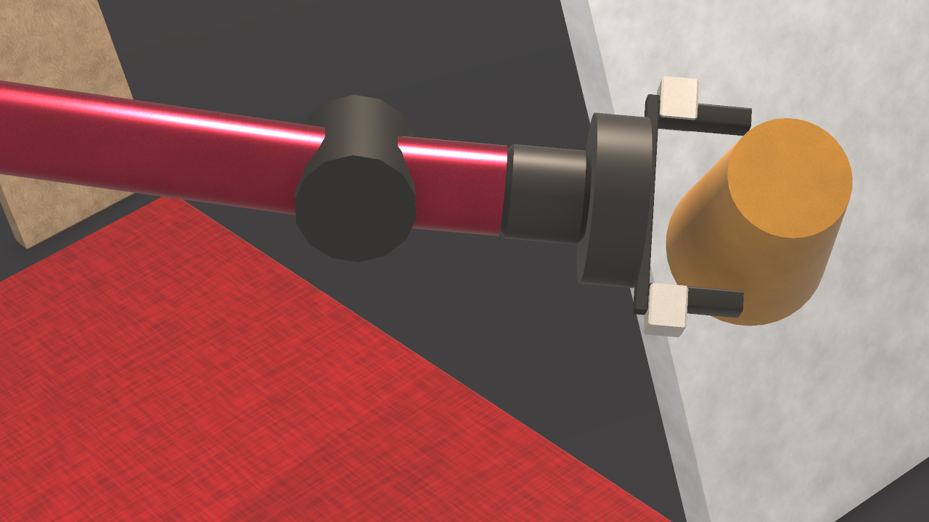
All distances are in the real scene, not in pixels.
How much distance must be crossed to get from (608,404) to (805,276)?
6.722 ft

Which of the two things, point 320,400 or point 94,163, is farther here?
point 320,400

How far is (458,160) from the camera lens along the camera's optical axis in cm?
101.2

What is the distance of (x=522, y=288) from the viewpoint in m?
3.384

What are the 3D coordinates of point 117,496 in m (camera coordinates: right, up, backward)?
(-0.252, -0.171, -1.576)

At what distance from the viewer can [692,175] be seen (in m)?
2.408

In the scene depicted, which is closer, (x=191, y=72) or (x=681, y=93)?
(x=681, y=93)

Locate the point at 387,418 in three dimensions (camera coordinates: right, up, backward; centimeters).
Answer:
(-5.6, -11.5, -157.6)

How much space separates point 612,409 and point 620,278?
80.96 inches

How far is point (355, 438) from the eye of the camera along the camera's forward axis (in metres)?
1.564

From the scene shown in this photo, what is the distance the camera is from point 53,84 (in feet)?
12.531

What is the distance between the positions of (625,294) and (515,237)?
228.4 cm

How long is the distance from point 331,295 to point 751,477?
3.513 ft

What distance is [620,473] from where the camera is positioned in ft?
9.611

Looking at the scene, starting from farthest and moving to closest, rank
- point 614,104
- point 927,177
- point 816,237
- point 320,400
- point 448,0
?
point 448,0
point 927,177
point 614,104
point 320,400
point 816,237

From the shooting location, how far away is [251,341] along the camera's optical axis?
1713 millimetres

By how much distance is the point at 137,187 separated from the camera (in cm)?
100.3

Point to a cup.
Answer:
[763, 220]
